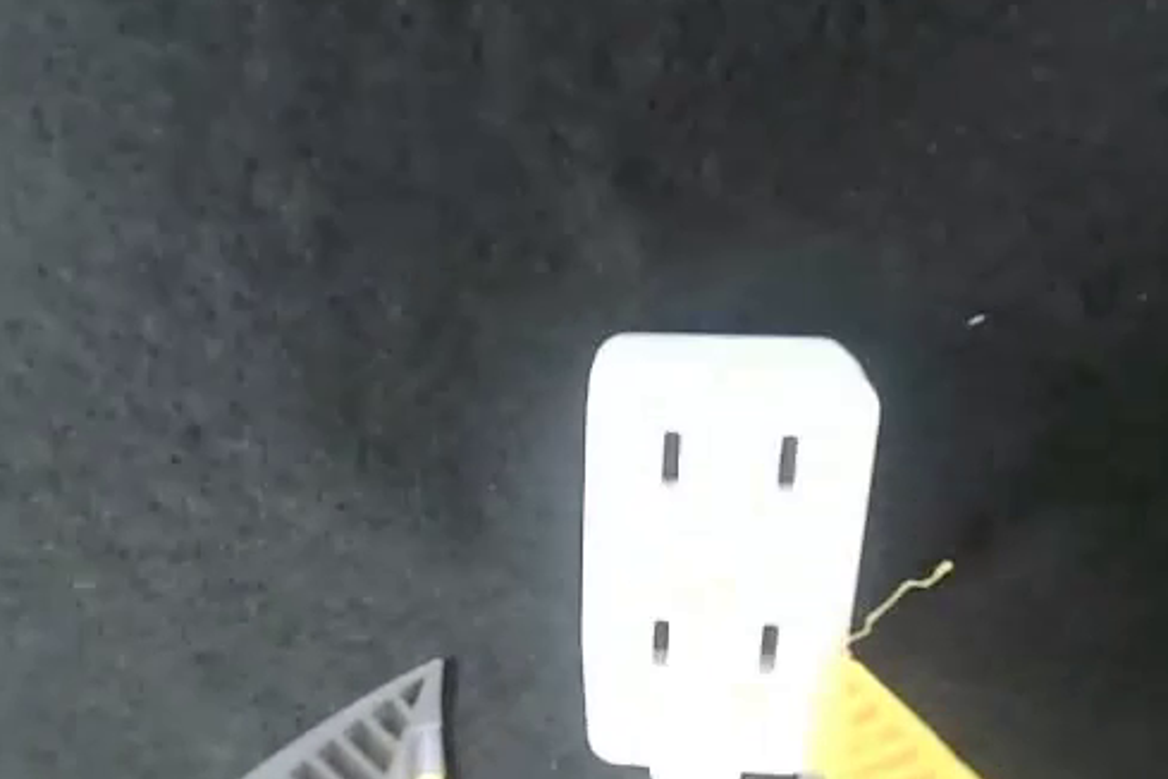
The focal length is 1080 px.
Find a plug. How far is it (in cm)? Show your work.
Position in the image: (729, 443)
Edges: (585, 562), (857, 570)
Size in the image = sqrt((857 - 585)**2 + (570 - 562)**2) = 272 px
Actual size ~ 2.9 cm
Depth = focal length * actual size / size in the image = 1080 * 2.9 / 272 = 11.5 cm
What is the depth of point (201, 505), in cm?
14.7
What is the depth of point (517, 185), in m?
0.131
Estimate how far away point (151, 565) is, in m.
0.151
